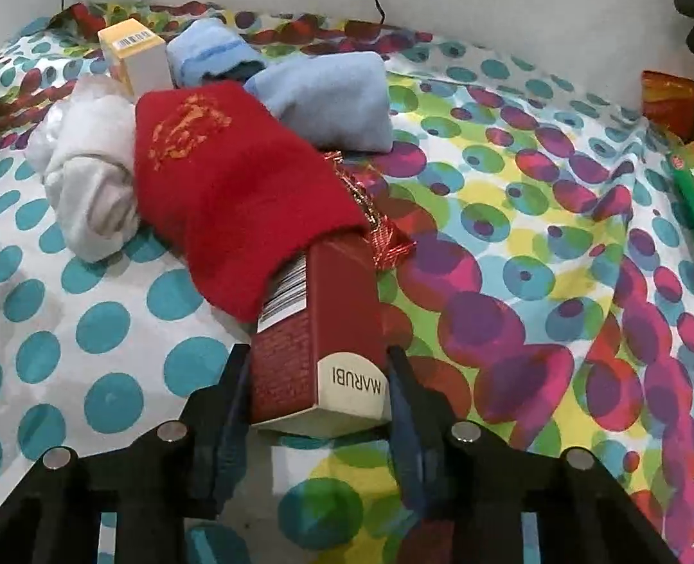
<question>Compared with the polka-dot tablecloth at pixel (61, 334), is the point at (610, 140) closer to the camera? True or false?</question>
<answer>false</answer>
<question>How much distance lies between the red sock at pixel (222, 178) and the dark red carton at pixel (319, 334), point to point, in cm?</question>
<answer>5.8 cm</answer>
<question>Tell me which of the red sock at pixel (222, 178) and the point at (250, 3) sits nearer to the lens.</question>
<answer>the red sock at pixel (222, 178)</answer>
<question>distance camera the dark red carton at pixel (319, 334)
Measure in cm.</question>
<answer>9.7 cm</answer>
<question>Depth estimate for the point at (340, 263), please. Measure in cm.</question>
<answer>11.6 cm</answer>
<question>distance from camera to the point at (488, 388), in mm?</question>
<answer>125 mm</answer>
